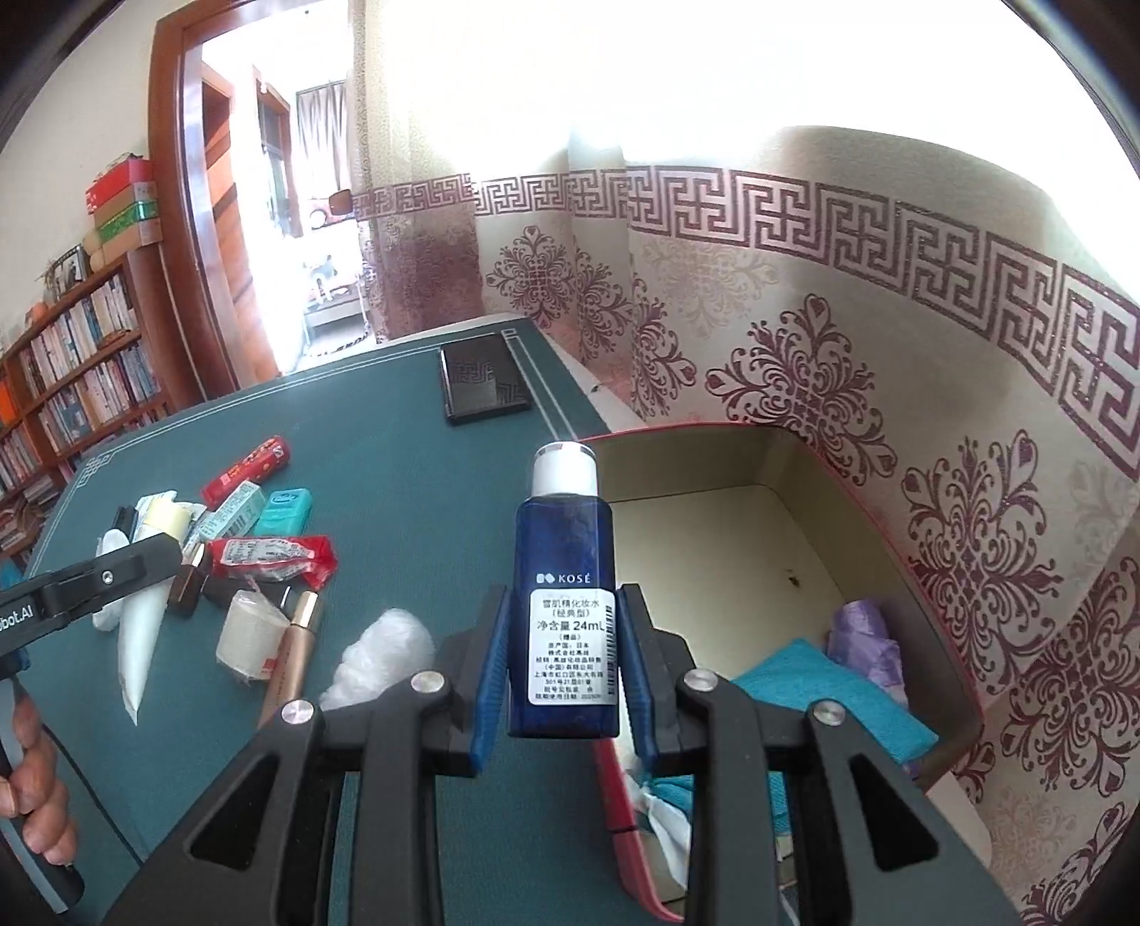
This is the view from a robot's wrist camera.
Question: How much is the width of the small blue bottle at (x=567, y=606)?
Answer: 0.03 metres

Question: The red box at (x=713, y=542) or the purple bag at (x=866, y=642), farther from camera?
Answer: The red box

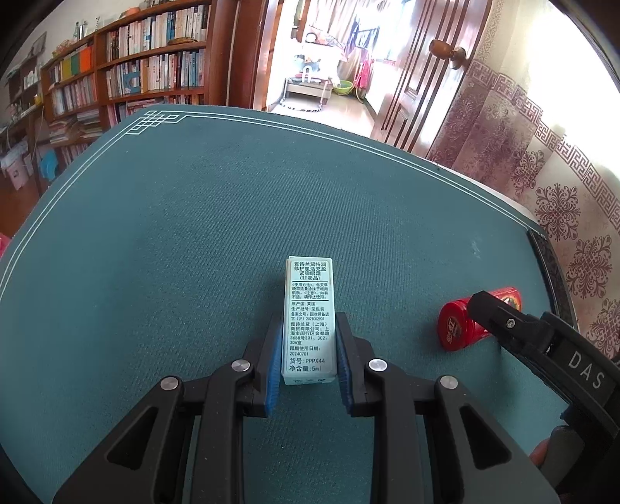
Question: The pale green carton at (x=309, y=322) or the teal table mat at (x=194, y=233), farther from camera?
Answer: The teal table mat

